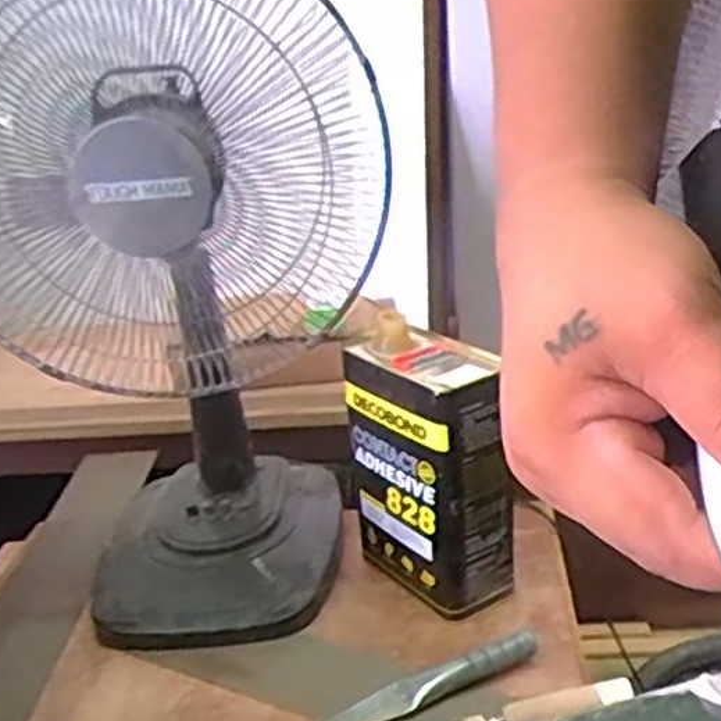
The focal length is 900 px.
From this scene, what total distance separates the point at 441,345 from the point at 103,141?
33.9cm

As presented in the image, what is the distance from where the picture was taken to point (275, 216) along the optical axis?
898 mm

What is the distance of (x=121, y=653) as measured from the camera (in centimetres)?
85.2

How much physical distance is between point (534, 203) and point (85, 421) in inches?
42.35

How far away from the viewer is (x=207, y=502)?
96.7 centimetres

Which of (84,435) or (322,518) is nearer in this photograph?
(322,518)

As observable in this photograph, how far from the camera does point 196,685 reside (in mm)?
799

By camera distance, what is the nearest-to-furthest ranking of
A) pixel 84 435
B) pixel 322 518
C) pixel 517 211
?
pixel 517 211 < pixel 322 518 < pixel 84 435

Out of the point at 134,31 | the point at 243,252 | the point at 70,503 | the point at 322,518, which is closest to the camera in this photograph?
the point at 134,31

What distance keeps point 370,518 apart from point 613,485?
692 millimetres

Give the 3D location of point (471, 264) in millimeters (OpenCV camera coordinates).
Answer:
(137, -117, 1114)

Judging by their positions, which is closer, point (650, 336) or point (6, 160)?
point (650, 336)

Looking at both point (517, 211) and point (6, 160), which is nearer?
point (517, 211)

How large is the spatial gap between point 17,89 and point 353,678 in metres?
0.648

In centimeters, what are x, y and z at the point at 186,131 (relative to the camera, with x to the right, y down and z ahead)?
(-13.5, -17.9, 74.1)

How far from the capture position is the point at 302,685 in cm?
78.8

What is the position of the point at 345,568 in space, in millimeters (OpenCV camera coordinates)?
(-16, 219, 939)

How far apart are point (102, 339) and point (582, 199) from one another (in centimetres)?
69.7

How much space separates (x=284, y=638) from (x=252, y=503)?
177 mm

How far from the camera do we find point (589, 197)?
0.263m

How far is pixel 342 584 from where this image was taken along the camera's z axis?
2.971ft

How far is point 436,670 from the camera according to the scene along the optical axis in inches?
29.92

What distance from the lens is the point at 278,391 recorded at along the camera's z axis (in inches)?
47.30
